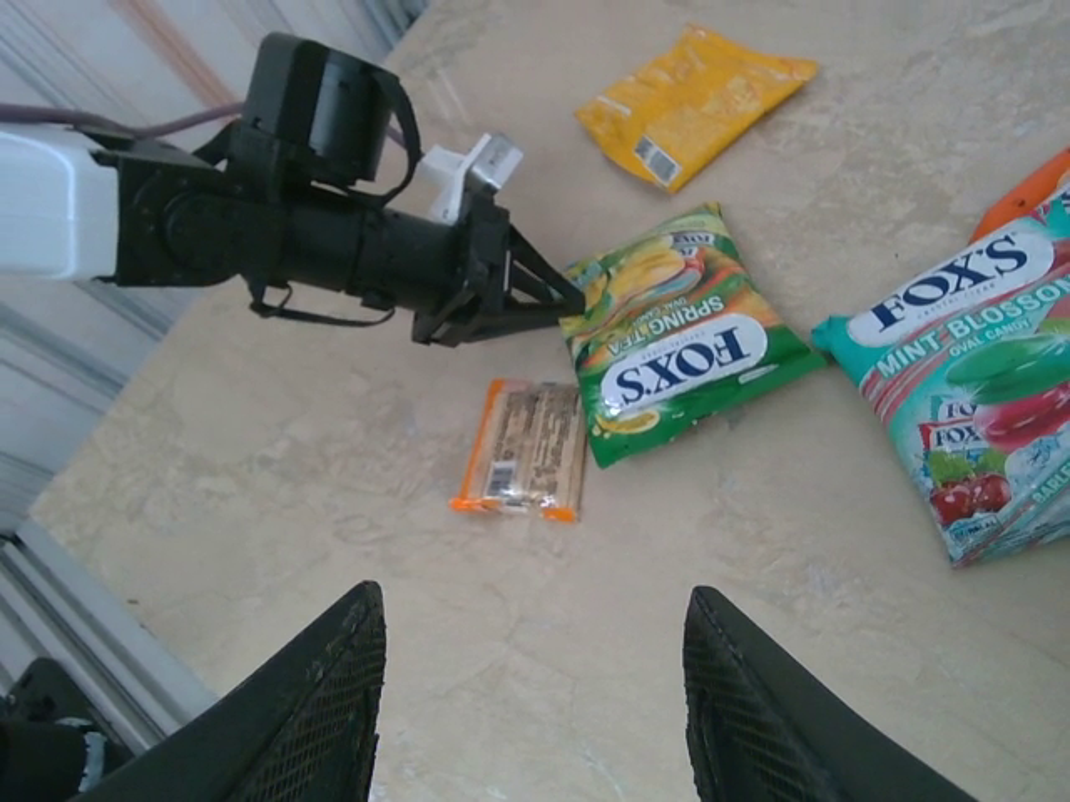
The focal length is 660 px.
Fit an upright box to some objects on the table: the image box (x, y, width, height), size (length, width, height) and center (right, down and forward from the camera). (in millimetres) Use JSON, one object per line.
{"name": "green candy bag", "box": [562, 204, 262, 264], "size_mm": [141, 134, 35], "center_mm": [81, -43, 411]}
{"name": "clear orange biscuit packet", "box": [451, 379, 134, 144], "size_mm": [92, 74, 16], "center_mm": [-3, 29, 418]}

